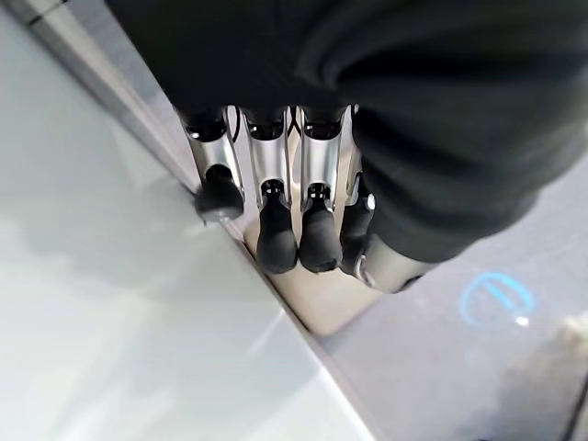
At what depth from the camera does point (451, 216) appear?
6.2 centimetres

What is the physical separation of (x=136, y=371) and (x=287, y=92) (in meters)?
0.084

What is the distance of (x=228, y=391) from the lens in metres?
0.089

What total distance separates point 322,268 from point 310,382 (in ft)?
0.140

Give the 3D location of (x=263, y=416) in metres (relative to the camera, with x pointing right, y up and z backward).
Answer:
(-0.012, -0.057, -0.091)

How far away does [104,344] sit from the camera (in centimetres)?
7.7

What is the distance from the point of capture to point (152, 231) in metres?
0.097

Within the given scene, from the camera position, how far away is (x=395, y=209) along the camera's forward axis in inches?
2.68

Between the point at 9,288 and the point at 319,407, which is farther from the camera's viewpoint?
the point at 319,407

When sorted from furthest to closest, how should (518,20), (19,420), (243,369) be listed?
(243,369) > (19,420) > (518,20)

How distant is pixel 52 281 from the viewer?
7.3 cm

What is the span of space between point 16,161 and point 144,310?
53mm

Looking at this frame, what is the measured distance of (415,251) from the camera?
3.05 inches

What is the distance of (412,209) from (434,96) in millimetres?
25

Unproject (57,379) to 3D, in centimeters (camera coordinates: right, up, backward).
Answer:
(-5.9, -3.5, -6.9)

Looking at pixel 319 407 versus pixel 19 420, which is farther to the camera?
pixel 319 407

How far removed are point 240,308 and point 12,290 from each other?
0.061m

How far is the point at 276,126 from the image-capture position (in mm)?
112

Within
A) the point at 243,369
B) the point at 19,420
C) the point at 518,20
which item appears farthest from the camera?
the point at 243,369

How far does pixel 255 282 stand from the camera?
116 millimetres

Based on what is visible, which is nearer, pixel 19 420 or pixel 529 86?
pixel 529 86

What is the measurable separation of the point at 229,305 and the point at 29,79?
9.8 cm

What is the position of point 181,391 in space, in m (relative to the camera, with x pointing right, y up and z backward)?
(-0.035, -0.046, -0.084)
